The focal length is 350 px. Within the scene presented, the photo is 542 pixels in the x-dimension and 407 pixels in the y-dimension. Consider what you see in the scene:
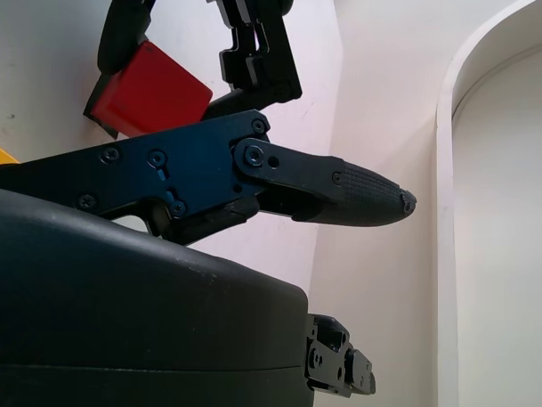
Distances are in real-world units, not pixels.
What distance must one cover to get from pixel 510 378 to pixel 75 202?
63.9cm

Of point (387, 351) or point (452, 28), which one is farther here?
point (452, 28)

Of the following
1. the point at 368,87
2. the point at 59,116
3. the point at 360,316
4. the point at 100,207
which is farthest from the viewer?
the point at 368,87

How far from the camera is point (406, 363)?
548 millimetres

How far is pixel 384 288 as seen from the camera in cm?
60.1

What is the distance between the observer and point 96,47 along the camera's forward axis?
0.746ft

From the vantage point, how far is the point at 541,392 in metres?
0.484

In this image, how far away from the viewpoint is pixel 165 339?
0.201ft

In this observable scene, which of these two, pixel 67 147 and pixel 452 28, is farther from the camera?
pixel 452 28

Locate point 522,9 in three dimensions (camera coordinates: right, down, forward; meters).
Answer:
(0.406, -0.312, 0.550)

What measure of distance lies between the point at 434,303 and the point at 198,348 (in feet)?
1.825

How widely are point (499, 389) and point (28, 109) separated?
65.3cm

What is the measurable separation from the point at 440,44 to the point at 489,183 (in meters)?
0.323

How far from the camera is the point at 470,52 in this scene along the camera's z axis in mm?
587

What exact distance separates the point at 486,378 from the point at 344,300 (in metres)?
0.239

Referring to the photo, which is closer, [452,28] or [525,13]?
[525,13]

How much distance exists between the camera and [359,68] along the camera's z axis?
0.789 meters

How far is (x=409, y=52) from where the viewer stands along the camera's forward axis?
2.448 feet

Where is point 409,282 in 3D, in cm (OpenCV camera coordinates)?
(23.5, 13.4, 58.4)

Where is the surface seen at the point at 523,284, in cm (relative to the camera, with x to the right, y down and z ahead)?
(39.5, 12.7, 53.2)

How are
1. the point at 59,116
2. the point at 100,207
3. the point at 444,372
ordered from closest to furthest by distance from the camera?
the point at 100,207
the point at 59,116
the point at 444,372

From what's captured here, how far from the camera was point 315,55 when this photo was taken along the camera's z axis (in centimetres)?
65.0

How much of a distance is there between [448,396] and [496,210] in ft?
1.015
